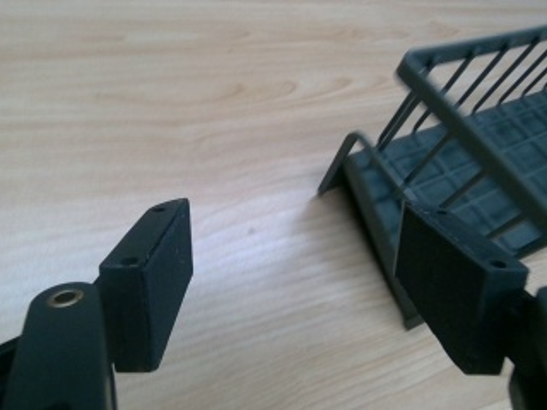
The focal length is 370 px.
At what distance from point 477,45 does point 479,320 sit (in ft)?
0.487

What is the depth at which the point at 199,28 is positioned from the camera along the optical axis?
292 millimetres

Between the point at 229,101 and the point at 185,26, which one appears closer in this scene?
the point at 229,101

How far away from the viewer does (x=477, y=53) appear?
0.568ft

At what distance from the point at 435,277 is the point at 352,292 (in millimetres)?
127

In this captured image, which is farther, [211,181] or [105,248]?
[211,181]

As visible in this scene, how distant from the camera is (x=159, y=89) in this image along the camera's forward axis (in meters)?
0.249

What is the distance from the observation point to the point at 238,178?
0.226 meters

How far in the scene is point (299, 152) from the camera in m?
0.249

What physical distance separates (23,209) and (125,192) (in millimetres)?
50

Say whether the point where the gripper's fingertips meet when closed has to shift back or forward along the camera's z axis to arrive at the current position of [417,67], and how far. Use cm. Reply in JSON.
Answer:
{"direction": "forward", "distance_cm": 3.3}

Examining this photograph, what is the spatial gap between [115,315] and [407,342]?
17.1cm

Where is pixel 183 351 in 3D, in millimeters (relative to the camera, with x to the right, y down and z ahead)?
(-41, 67, 169)

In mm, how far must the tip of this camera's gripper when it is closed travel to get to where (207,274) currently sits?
91

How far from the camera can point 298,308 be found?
0.193 m

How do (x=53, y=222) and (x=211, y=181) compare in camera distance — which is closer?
(x=53, y=222)

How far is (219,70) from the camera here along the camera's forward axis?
272mm

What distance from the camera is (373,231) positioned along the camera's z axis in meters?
0.200

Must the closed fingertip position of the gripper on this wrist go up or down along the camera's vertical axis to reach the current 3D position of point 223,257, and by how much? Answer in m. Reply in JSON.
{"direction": "down", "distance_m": 0.020}

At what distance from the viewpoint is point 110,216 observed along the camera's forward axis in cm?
19.3

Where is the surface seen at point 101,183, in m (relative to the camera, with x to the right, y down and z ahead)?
(-0.095, -0.012, 0.202)

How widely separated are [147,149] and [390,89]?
202 millimetres

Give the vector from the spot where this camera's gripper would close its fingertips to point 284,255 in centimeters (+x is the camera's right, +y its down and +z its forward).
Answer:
(0.1, 2.0, 9.3)

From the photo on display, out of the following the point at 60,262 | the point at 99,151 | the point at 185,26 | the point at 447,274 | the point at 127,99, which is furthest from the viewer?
the point at 185,26

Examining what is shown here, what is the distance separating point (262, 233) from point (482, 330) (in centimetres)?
14.7

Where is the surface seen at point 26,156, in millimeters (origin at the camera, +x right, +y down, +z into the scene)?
(-137, -27, 199)

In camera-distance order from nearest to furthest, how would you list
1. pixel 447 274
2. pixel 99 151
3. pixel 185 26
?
1. pixel 447 274
2. pixel 99 151
3. pixel 185 26
